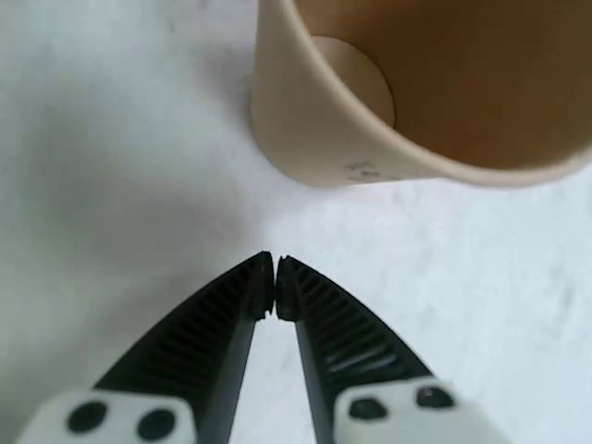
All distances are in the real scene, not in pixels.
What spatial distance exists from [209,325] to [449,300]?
113mm

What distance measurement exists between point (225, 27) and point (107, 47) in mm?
42

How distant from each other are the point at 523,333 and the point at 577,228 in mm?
57

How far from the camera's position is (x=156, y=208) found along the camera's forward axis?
0.476ft

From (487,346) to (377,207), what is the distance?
3.03 inches

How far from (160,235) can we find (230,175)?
3.2 centimetres

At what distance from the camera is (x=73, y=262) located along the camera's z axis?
0.451 feet

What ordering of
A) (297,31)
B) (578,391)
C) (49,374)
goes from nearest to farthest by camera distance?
1. (297,31)
2. (49,374)
3. (578,391)

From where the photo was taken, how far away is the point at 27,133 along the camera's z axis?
0.447 feet

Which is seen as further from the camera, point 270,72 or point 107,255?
point 107,255

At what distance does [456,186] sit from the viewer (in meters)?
0.178

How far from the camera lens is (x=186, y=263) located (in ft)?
0.481

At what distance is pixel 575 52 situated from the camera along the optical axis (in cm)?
9.4

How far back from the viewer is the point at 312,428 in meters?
0.155

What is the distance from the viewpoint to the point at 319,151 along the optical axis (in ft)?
0.325

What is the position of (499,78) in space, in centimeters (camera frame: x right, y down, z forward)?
(5.7, -3.8, 11.6)

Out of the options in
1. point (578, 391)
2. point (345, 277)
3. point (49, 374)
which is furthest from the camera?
point (578, 391)

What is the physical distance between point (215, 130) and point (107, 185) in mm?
41

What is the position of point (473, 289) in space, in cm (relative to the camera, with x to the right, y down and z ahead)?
(7.7, 3.1, 17.8)

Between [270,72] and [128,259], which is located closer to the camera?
[270,72]

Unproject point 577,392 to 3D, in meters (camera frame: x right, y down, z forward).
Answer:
(0.132, 0.081, 0.192)

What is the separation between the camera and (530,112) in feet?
0.334

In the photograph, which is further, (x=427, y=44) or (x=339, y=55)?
(x=339, y=55)
